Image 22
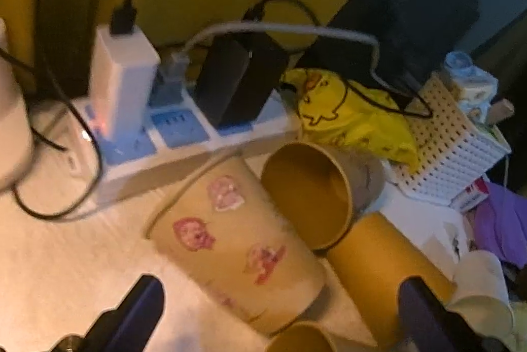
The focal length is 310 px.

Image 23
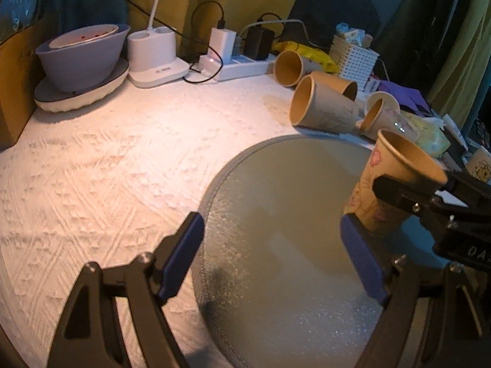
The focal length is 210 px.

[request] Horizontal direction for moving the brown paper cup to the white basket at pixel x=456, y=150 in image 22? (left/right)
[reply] right
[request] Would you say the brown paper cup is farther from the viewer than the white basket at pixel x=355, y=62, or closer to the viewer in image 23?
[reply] closer
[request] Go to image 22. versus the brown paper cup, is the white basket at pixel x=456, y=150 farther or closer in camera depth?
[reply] farther
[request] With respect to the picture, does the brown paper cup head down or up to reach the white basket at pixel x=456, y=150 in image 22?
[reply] up
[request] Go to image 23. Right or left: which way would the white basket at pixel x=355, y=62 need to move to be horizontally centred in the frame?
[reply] left
